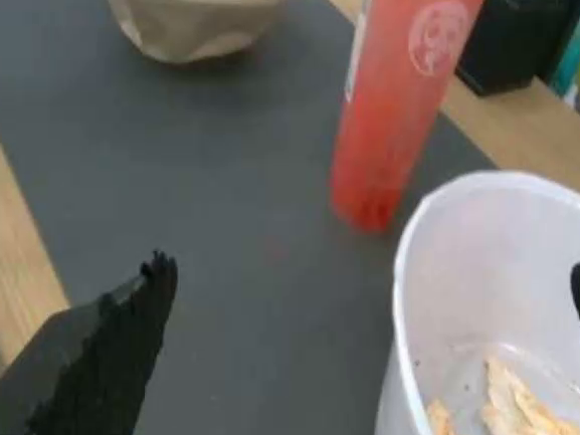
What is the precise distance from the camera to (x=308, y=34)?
23.12 inches

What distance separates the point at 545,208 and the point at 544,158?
0.30 meters

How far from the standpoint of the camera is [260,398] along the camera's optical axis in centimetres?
29.6

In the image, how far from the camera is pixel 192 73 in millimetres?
487

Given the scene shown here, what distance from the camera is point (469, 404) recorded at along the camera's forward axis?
291 millimetres

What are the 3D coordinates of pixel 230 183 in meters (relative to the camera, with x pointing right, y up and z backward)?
(-0.047, 0.020, -0.406)

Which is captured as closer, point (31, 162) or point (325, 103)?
point (31, 162)

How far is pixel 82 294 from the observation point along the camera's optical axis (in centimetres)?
31.4

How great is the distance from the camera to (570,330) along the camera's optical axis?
0.972ft

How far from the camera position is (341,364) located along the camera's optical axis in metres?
0.32

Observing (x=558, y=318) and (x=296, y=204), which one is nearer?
(x=558, y=318)

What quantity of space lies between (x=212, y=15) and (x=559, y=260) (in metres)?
0.30

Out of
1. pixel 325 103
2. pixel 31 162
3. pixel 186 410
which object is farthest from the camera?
pixel 325 103

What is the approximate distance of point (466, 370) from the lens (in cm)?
30.6

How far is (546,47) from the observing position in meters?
0.63

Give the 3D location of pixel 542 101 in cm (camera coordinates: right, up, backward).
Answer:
(33.9, 11.7, -63.4)

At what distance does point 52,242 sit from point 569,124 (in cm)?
60.1

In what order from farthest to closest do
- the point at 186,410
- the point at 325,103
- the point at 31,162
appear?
the point at 325,103, the point at 31,162, the point at 186,410

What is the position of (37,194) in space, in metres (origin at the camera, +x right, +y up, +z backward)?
(-0.171, 0.011, -0.353)

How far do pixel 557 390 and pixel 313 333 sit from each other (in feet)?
0.54

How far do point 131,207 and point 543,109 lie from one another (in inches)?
20.66

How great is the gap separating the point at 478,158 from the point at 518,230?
0.763 ft

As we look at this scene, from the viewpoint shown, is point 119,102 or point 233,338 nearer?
point 233,338
